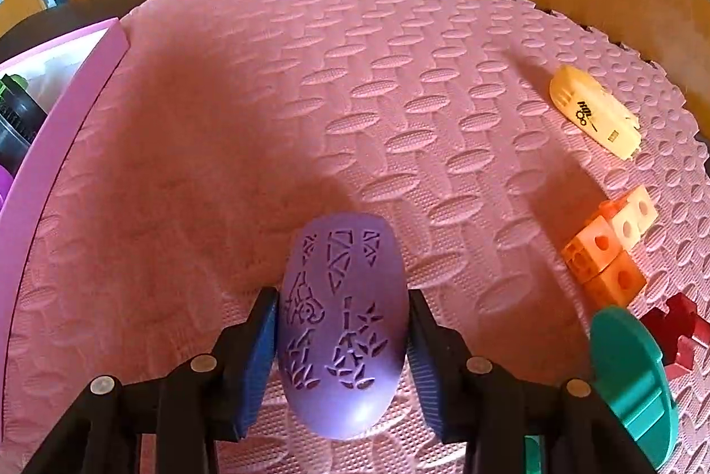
[request] Can I get the width of the purple oval shell in cm?
[reply] About 4.0 cm.
[request] In this picture, how far from the camera is the purple oval shell in cm?
[reply] About 9.5 cm.
[request] So how far away from us is the pink foam mat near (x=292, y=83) in this picture in cm?
[reply] About 19.4 cm.
